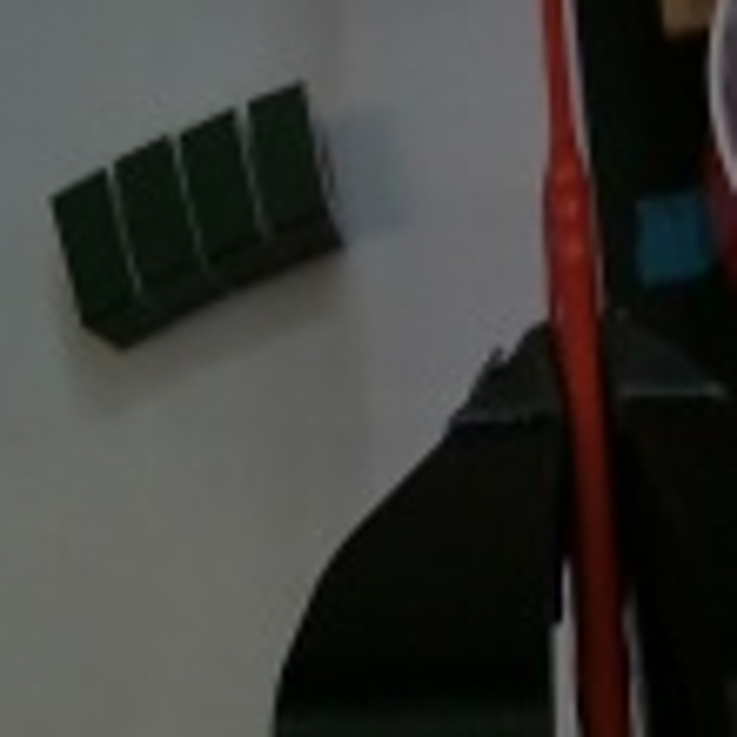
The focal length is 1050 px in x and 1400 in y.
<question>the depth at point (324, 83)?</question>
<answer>About 416 millimeters.</answer>
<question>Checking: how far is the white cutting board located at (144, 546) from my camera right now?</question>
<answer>About 386 millimeters from the camera.</answer>
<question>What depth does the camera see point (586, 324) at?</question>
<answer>It's about 124 millimeters away.</answer>
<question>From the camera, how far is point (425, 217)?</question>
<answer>Around 399 millimeters.</answer>
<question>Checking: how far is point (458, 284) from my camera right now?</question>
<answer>392 millimeters or so.</answer>
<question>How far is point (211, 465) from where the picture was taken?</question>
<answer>Depth: 388 millimeters.</answer>
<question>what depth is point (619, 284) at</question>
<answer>Estimated at 372 millimeters.</answer>
